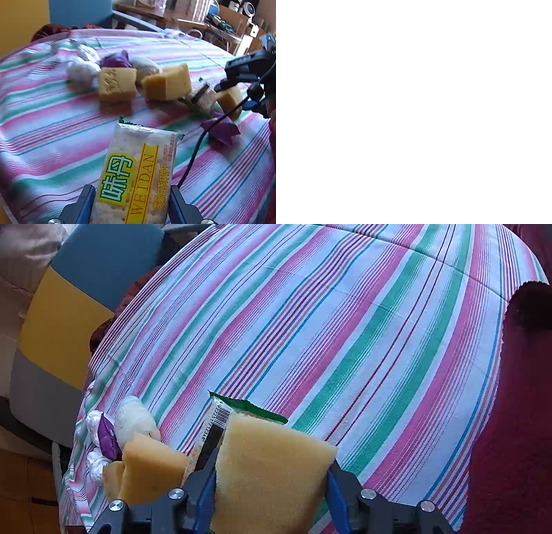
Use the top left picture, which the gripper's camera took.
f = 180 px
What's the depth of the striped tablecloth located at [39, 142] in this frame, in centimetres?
19.3 centimetres, roughly.
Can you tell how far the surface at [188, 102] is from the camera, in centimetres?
About 29.3 centimetres.
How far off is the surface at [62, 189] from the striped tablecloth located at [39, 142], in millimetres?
They're about 74 millimetres apart.
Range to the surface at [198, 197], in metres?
0.175 metres from the camera.
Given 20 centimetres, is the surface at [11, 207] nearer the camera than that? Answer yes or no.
yes
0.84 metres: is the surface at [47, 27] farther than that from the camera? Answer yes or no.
no
